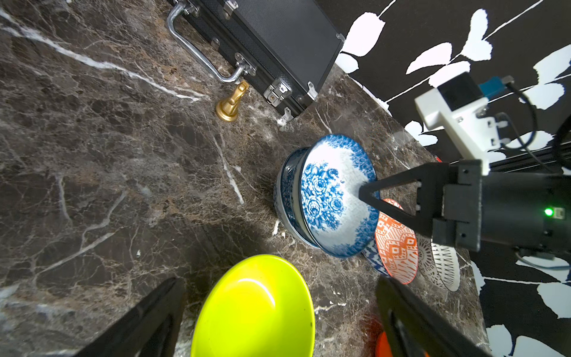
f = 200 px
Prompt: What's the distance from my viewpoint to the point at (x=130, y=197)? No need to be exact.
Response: Approximately 18 centimeters.

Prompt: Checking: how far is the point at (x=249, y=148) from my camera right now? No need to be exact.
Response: Approximately 27 centimeters.

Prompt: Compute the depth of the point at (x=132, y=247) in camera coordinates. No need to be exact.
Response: Approximately 17 centimeters.

